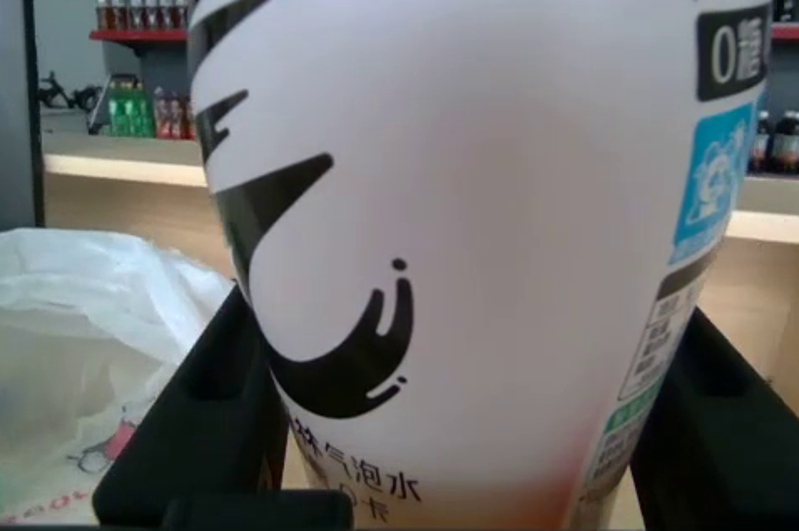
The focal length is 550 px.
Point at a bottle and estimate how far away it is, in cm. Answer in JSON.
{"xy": [478, 241], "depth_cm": 5.5}
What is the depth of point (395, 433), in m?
0.069
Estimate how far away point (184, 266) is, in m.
0.361
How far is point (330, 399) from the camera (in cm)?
7.1
